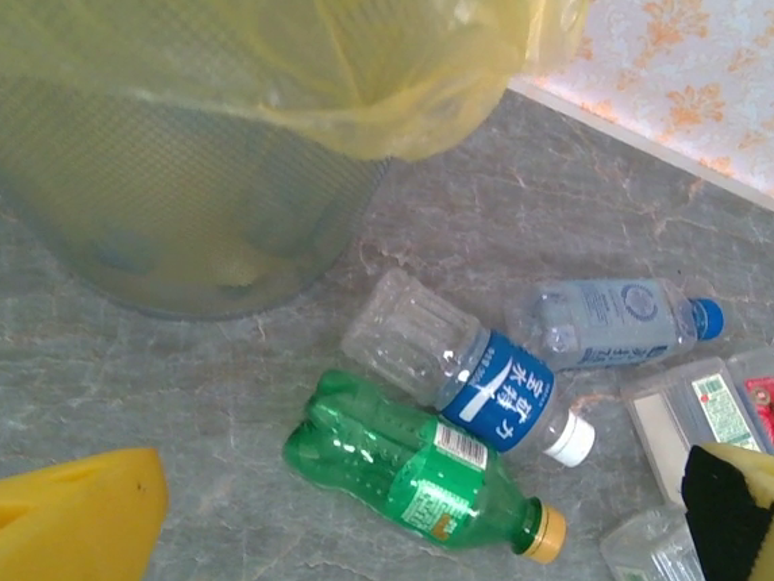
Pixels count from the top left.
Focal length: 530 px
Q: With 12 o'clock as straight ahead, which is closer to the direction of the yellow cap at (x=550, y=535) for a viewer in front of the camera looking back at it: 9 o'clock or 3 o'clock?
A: 9 o'clock
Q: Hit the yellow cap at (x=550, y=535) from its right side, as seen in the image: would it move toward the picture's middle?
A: yes
